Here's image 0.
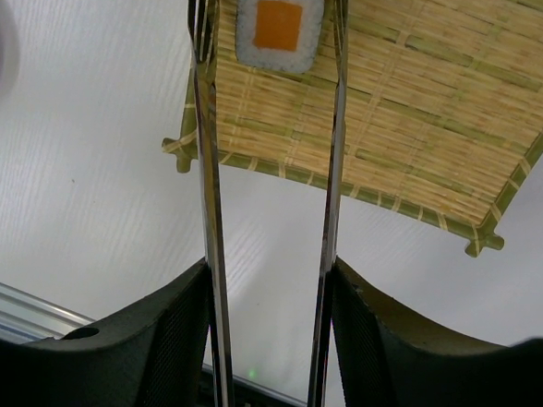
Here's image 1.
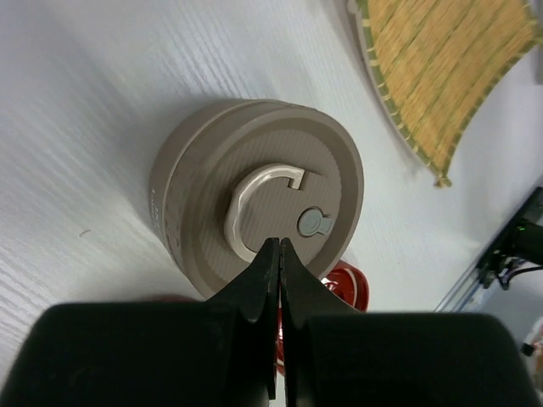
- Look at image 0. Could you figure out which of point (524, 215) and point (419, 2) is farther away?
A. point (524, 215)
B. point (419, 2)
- A.
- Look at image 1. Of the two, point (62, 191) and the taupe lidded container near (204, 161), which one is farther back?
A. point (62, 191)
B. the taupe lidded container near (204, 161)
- A.
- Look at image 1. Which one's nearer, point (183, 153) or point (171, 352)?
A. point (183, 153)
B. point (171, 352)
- B.
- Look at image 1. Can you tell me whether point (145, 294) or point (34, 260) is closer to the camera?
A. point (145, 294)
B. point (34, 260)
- B.
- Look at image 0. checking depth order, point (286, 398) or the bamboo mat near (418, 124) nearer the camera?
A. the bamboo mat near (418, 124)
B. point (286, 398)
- A.
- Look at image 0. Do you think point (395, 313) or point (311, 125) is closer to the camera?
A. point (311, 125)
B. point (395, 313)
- B.
